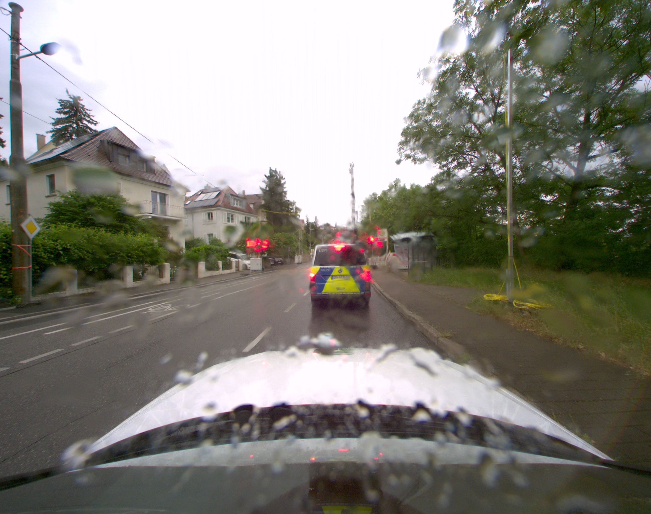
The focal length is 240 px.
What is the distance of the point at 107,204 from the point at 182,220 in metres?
9.02

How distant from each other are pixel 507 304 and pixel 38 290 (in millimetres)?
14290

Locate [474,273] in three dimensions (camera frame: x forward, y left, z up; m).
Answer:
(13.51, -8.02, -1.00)

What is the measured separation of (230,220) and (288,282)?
2612 cm

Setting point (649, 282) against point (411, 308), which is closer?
point (411, 308)

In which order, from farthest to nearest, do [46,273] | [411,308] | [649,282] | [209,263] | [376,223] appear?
[376,223]
[209,263]
[46,273]
[649,282]
[411,308]

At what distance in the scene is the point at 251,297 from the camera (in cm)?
936

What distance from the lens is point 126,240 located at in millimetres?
11967

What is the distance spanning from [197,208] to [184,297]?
30.7m

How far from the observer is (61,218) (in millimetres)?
12973

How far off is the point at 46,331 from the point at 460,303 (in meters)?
9.93

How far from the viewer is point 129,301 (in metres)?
8.84

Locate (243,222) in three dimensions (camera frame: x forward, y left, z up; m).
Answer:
(38.10, 13.48, 5.09)

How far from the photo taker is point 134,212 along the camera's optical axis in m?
15.3

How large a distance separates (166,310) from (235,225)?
1277 inches

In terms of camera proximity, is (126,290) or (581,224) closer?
(581,224)

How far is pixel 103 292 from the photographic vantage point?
10.5 m

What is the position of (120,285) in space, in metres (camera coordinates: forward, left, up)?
(11.35, 9.75, -1.37)

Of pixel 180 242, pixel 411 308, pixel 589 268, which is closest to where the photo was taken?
pixel 411 308

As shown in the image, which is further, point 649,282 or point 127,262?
point 127,262

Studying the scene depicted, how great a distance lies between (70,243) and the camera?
367 inches

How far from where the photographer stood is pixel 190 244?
32118 millimetres

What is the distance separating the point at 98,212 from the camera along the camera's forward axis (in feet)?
45.0
